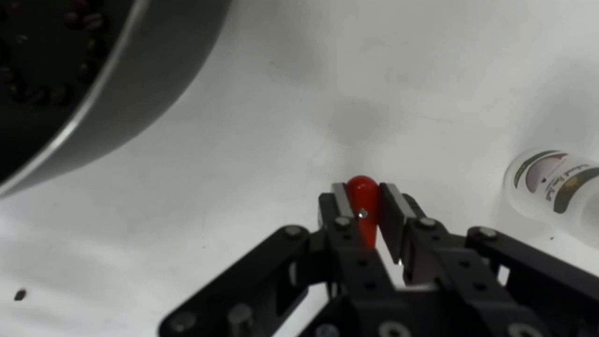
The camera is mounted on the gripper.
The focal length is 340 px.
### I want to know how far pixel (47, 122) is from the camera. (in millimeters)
approximately 195 millimeters

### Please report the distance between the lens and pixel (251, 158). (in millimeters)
approximately 208 millimeters

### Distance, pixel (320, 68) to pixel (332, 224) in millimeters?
approximately 100 millimeters

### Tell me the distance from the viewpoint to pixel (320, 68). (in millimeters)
approximately 191 millimeters

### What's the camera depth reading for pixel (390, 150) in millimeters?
approximately 203 millimeters

